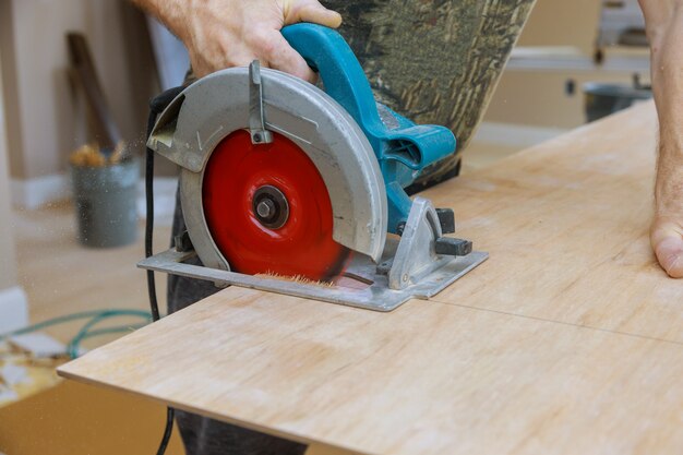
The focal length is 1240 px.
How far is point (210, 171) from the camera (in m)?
1.006
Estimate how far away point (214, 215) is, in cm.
101.7
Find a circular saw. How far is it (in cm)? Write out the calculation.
Location: (308, 184)
Endpoints: (167, 109), (468, 270)
Apparent span = √((468 − 167)² + (270 − 109)²) = 341 px
Actual span ≈ 26.9 cm
Distance = focal length × actual span / apparent span = 1240 × 26.9 / 341 = 97.8 cm
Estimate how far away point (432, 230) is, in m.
1.007
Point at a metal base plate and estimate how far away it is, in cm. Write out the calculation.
Location: (340, 295)
Endpoints: (138, 265), (481, 262)
Apparent span = √((481 − 138)² + (265 − 262)²) = 343 px
Actual span ≈ 27.1 cm
Distance = focal length × actual span / apparent span = 1240 × 27.1 / 343 = 98.0 cm
